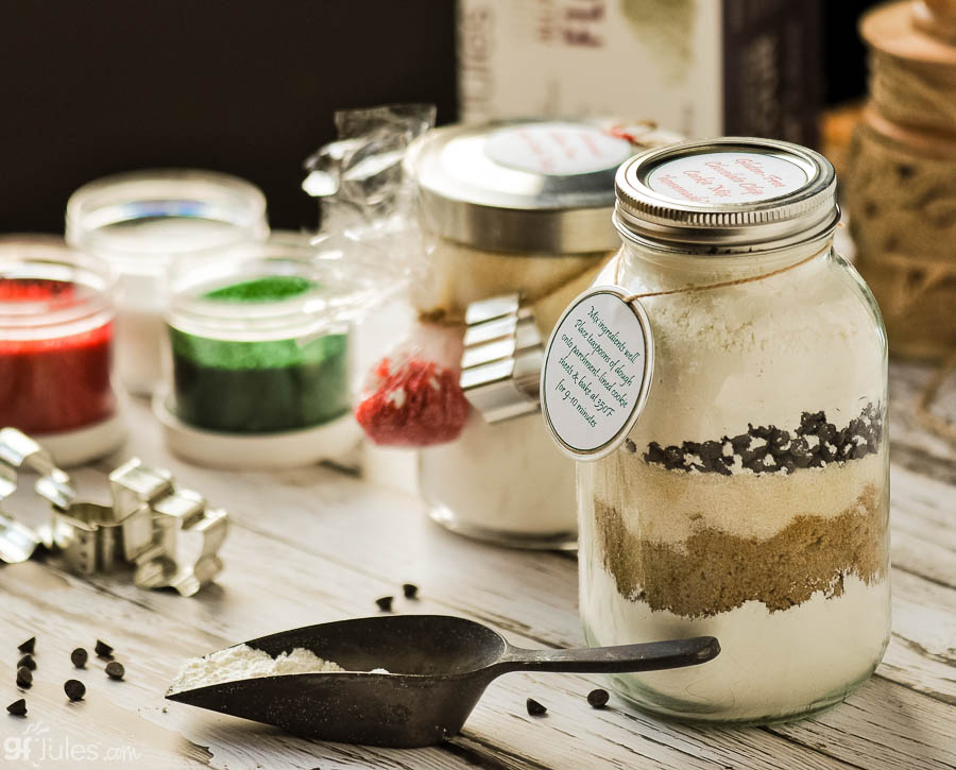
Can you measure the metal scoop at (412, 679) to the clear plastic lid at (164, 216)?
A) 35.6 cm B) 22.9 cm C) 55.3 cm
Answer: A)
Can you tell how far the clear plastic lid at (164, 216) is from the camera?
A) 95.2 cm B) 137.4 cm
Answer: A)
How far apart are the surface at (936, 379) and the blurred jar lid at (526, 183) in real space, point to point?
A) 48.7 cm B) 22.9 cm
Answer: B)
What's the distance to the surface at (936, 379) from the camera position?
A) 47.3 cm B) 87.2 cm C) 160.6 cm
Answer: B)
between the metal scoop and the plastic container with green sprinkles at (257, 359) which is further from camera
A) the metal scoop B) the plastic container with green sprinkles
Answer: B)
